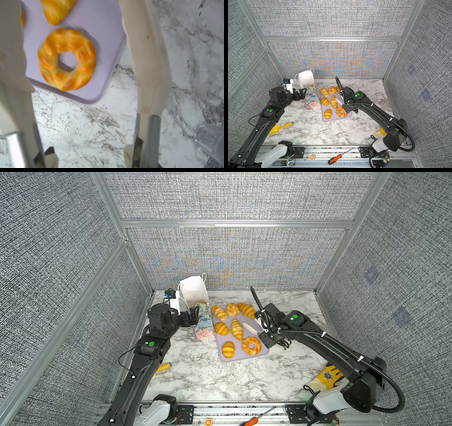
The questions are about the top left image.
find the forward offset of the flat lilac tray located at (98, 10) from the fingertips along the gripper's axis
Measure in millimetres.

216 millimetres.

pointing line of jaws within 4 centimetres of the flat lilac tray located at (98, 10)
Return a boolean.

False

